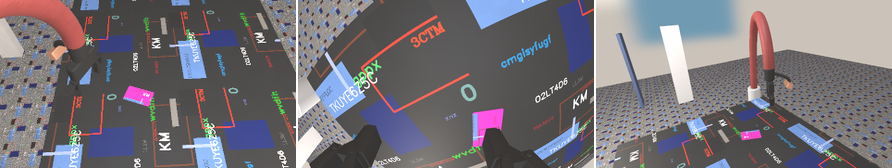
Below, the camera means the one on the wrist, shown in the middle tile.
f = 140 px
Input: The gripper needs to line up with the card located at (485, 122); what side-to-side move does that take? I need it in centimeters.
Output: Close to 8.0 centimeters to the right.
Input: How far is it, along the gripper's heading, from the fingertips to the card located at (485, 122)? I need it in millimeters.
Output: The card located at (485, 122) is 115 millimeters ahead.
